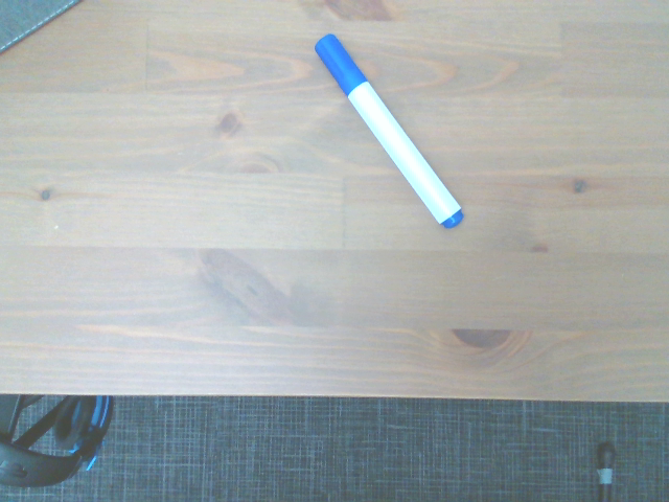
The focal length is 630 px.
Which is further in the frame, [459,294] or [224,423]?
[224,423]

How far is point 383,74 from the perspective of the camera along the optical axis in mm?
380

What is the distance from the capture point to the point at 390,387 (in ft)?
1.22

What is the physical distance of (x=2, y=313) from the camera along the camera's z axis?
1.228 feet

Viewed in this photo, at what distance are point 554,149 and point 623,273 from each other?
8.3 centimetres

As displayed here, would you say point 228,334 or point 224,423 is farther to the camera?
point 224,423

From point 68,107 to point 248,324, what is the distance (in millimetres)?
167

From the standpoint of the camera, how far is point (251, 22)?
0.38 metres

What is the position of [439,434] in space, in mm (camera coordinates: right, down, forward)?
(176, 322, 1084)

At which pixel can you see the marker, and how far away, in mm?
(390, 131), 362 mm

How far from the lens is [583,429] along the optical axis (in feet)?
3.56

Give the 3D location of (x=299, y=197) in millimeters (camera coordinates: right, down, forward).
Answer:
(-22, -29, 377)

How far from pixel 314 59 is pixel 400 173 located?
3.38 inches

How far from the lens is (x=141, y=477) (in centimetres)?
108.0

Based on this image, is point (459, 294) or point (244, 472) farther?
point (244, 472)

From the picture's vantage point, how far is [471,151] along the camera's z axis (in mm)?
378

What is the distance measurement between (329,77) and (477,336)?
0.18 metres

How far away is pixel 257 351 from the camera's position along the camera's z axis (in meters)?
0.37
